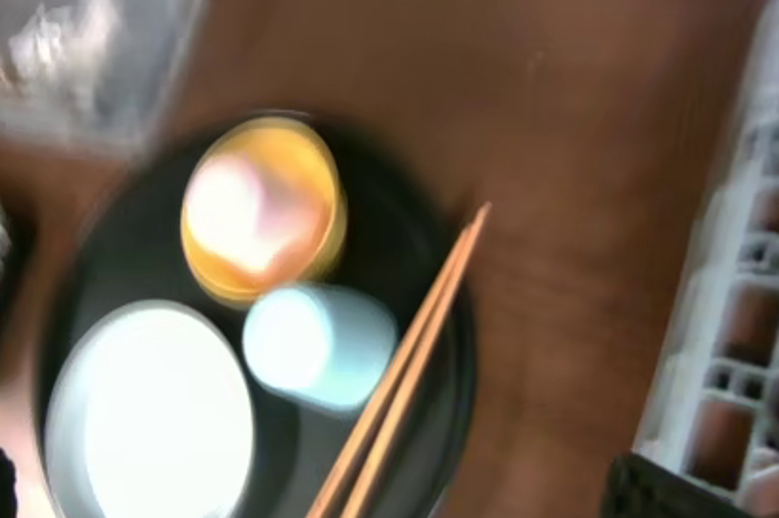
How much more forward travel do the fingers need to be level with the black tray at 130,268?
39.5cm

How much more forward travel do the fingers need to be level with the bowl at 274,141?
35.2cm

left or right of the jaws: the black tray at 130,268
left

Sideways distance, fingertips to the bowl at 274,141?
left 2.3cm

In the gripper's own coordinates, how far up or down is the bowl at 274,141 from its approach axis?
down 3.4cm

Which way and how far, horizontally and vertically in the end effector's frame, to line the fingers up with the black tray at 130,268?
left 14.9cm, down 15.4cm

